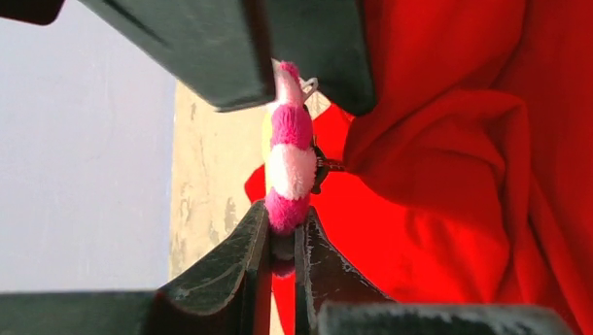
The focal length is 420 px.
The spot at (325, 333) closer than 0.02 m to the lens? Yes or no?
No.
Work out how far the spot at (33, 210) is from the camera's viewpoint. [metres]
It's about 0.515 m away.
